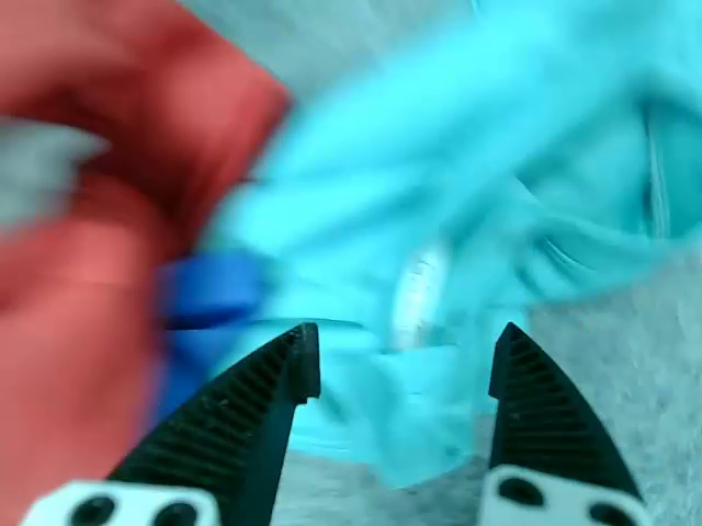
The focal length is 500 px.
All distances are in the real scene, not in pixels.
Going straight from point 534,215 to point 514,134 covers 3.0 cm.
Comparing how far point 538,361 and point 241,37 are from the camera, the nearer is point 538,361.
Point 514,134 has a depth from the camera of 17.4 cm.
Relative to the camera, point 433,379 sits at a depth of 19.8 cm.
